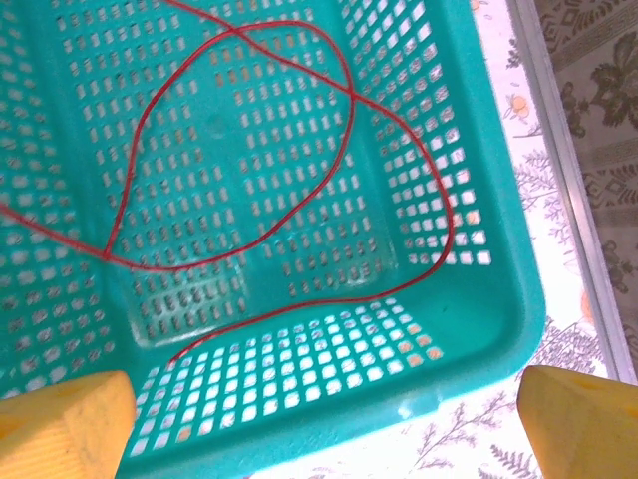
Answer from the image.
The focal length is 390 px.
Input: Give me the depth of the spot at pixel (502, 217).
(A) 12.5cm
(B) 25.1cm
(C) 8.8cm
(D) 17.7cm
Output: D
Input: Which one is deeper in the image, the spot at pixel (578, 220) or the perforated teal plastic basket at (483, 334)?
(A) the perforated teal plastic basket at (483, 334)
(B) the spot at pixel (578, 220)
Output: B
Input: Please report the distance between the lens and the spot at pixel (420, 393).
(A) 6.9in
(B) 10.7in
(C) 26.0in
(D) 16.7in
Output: A
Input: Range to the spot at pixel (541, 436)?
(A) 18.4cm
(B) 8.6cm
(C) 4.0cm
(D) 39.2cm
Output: B
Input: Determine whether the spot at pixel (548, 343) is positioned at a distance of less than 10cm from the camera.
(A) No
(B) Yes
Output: A
